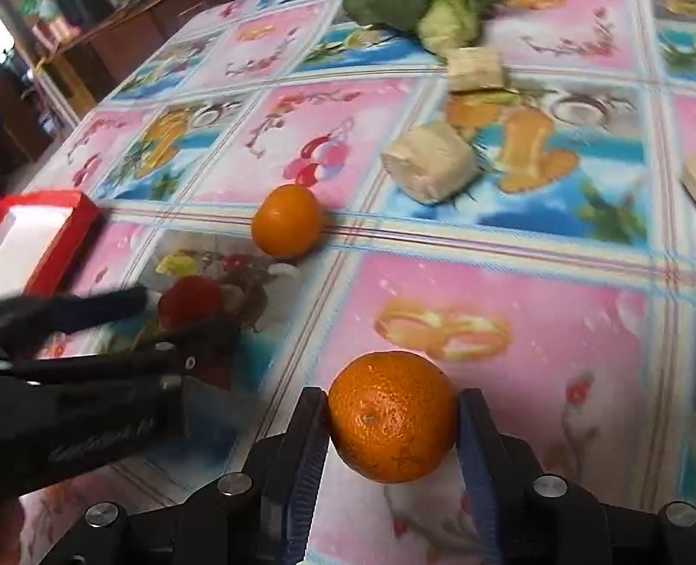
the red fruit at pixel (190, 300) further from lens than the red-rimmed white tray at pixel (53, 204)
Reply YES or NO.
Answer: NO.
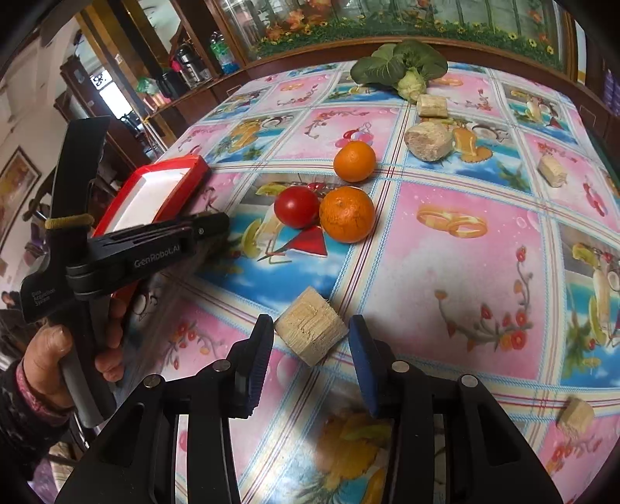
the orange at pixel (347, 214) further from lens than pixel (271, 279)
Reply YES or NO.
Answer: NO.
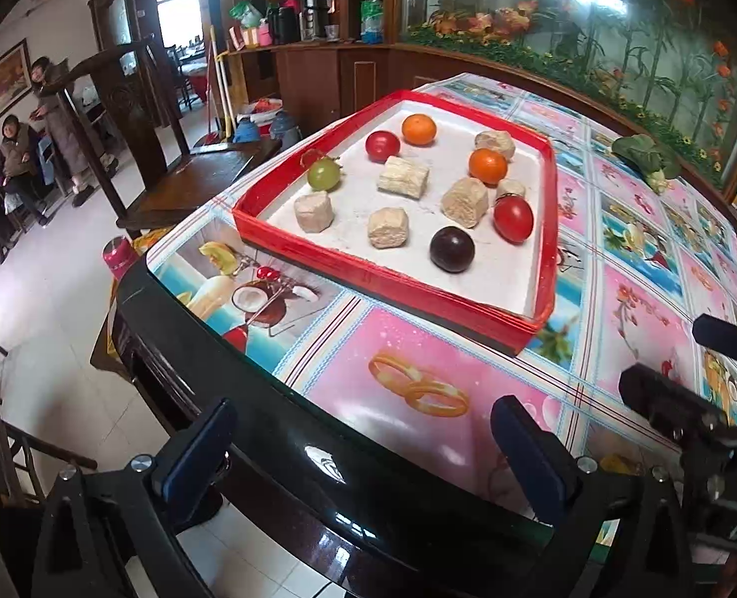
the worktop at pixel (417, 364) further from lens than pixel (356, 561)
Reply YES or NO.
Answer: YES.
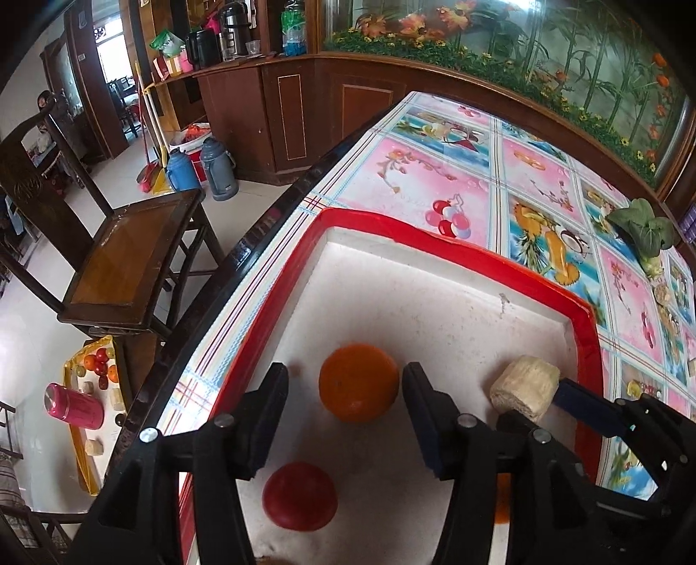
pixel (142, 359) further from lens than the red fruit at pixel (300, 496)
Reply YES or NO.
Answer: YES.
